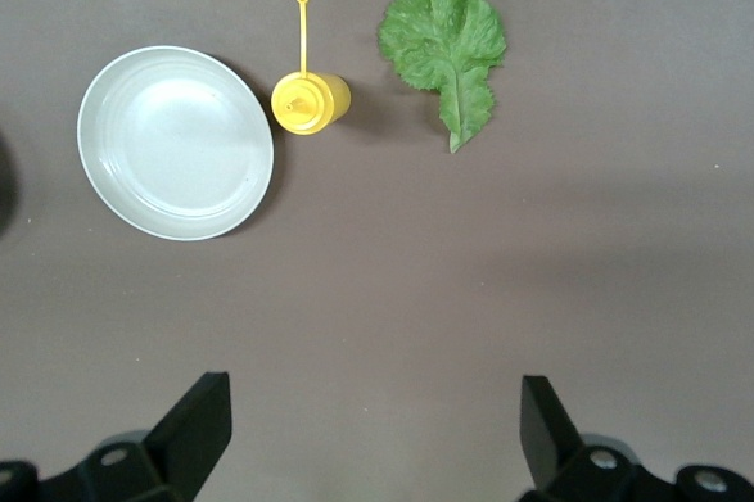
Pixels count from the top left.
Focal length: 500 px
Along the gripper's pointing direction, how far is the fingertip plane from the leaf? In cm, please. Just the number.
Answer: 34.6
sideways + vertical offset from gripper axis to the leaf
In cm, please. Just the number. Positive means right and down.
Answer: (4.0, -19.2)
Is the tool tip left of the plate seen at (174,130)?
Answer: No
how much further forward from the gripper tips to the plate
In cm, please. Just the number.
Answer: 36.7
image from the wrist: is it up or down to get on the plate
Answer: up
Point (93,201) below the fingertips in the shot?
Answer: No
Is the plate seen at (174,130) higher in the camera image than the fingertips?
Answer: Yes
